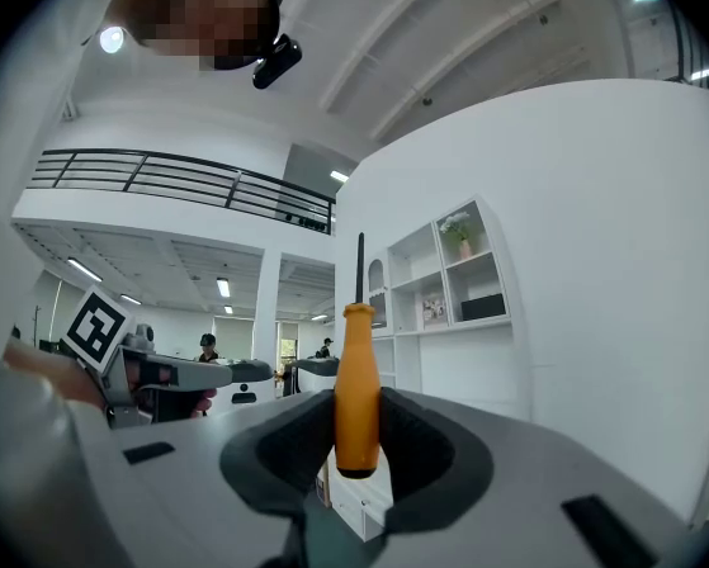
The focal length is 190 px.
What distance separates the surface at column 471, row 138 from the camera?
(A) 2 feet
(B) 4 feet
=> B
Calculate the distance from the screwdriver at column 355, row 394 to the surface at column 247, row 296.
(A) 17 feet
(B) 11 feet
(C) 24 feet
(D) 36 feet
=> A
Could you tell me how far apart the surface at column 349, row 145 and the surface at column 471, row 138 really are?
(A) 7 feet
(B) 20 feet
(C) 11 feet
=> C
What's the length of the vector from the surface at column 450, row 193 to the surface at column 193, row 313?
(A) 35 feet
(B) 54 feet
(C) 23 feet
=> C
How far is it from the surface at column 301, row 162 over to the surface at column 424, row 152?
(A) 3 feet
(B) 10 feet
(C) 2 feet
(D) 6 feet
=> B
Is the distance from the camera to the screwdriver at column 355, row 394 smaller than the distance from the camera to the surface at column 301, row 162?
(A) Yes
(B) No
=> A
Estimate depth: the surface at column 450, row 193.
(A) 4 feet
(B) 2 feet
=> A
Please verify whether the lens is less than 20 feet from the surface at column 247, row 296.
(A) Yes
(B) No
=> A
